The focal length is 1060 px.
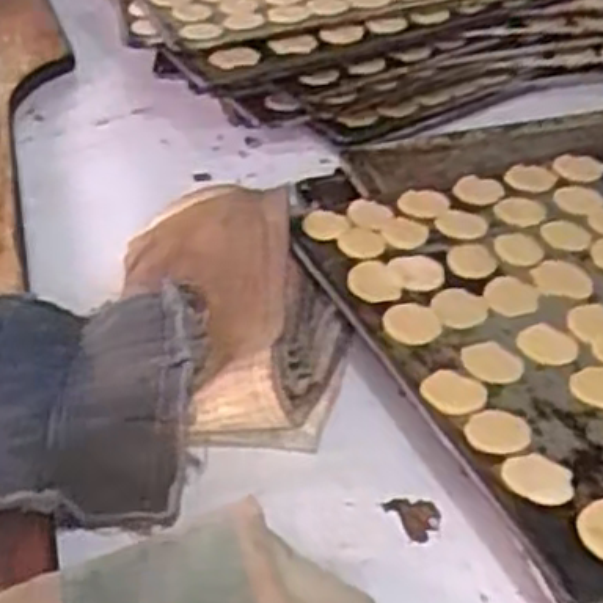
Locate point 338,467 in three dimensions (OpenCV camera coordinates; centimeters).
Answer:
(2.0, 8.9, 57.0)

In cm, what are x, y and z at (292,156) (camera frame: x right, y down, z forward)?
(-0.7, -11.8, 86.2)

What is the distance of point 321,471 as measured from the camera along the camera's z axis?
1.856 ft

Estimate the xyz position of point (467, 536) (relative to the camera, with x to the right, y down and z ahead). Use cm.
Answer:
(8.2, 11.6, 53.0)

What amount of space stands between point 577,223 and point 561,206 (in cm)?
2.5

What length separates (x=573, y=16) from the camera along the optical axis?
2.944 ft

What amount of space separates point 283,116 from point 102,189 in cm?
15.4

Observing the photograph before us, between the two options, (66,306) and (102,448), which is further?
(66,306)

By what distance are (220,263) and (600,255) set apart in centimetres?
23.4

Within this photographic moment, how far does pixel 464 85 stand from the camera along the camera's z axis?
0.878 meters

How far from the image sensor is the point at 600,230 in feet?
2.239

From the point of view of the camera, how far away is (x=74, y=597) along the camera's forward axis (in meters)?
0.456

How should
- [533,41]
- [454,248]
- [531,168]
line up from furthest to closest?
[533,41] → [531,168] → [454,248]

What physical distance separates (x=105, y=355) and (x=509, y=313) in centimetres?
23.4

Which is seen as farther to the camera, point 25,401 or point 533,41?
point 533,41

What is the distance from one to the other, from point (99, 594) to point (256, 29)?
49.8 cm

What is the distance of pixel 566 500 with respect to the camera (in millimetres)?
497

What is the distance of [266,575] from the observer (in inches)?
18.52

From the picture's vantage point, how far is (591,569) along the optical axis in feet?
1.538

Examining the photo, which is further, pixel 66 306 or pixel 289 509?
pixel 66 306

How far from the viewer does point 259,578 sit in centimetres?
46.8

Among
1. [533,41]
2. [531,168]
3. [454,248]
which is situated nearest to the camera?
[454,248]

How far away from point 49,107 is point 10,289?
29.8 centimetres
